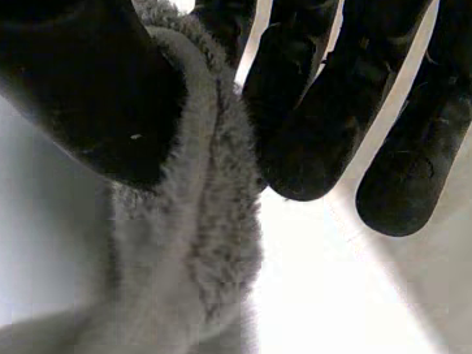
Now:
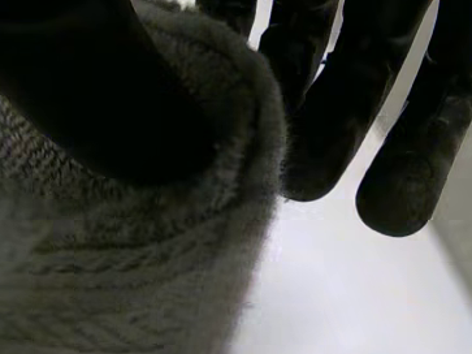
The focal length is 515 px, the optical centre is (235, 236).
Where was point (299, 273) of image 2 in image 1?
out of view
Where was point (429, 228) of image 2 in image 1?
[417, 313]
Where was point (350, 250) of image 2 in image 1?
[340, 336]
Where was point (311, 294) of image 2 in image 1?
out of view
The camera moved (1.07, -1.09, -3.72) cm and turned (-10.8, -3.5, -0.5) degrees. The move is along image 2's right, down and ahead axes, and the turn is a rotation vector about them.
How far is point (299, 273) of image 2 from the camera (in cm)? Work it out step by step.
Match in image 1: out of view, so can't triangulate
Depth by eye ≈ 46.3 cm
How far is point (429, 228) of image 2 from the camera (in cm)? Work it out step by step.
Match in image 1: (417, 313)
Lens distortion: small
Corrected for the turn = (417, 313) rotated by (10.8, 3.5, 0.5) degrees = (451, 218)
Shift in x = 451 - 429 = 22 px
Pixels from centre = 451 - 235 = 216 px
Depth = (focal length × move right - pixels from centre × move ahead) / shift = (515 × 1.07 - 216 × (-3.72)) / 22 = (551.05 - (-803.52)) / 22 = 1354.57 / 22 = 61.6 cm
